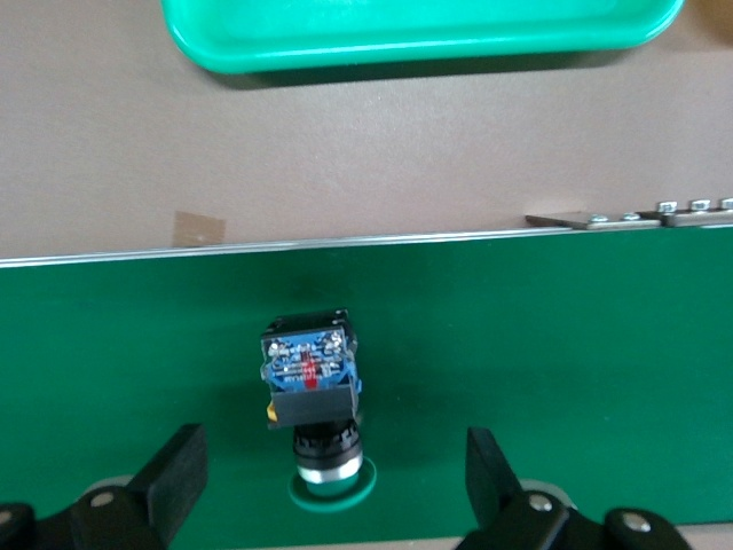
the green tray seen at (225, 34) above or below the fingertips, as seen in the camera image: above
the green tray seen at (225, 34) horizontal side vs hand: left
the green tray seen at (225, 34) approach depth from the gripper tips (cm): 9
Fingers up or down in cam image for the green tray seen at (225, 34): up
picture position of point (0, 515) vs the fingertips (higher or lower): lower
